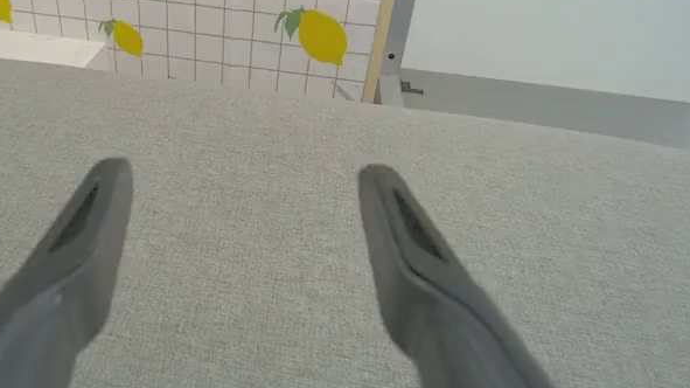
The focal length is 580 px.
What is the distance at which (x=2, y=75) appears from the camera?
0.403m

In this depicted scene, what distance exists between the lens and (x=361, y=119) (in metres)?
0.439

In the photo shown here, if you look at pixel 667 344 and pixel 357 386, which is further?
pixel 667 344

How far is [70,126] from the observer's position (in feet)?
1.182

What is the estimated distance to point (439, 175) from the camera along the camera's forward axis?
391mm

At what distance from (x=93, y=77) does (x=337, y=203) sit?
23.1 cm

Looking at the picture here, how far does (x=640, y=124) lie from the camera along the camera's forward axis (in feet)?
3.928

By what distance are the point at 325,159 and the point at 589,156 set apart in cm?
19.9

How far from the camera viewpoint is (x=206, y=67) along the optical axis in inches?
36.80

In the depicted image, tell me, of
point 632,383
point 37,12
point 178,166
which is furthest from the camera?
point 37,12

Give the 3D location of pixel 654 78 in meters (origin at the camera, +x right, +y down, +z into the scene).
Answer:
(0.547, -0.211, 1.134)

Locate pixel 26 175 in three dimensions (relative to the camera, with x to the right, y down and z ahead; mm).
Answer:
(-187, -9, 312)

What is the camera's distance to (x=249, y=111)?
1.378ft

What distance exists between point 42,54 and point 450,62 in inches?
29.04

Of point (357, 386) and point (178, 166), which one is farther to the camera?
point (178, 166)

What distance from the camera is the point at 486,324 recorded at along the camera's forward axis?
8.1 centimetres

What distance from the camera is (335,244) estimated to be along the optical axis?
314mm

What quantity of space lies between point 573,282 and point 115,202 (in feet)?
0.939

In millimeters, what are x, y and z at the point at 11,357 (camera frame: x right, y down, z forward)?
(-39, 20, 64)

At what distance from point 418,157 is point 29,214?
0.249 meters

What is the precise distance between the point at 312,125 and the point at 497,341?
0.348 meters

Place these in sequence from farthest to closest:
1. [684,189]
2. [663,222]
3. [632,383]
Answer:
[684,189] > [663,222] > [632,383]
